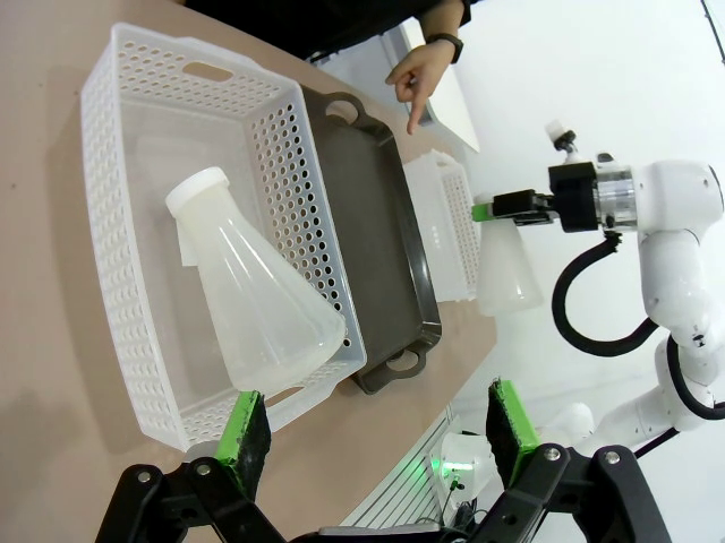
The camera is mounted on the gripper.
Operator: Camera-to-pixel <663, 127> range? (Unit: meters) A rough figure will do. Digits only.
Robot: 1.28
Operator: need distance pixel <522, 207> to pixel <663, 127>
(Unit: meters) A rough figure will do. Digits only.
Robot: 1.41
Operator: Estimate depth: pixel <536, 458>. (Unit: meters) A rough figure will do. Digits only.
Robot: 0.10
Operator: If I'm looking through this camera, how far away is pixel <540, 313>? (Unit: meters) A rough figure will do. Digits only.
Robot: 1.68
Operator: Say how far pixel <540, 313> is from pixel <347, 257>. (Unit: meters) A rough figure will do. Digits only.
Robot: 1.42
